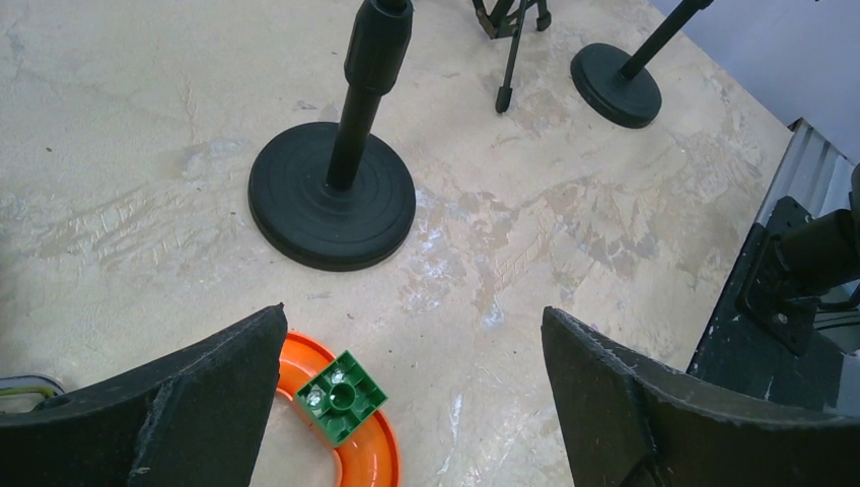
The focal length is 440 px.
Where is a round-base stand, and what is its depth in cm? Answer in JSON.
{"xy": [336, 228], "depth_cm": 27.1}
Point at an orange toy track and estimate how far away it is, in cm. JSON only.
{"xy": [365, 456], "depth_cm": 22.1}
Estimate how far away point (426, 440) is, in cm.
24.8
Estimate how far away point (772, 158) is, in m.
0.54
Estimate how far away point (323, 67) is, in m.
0.34
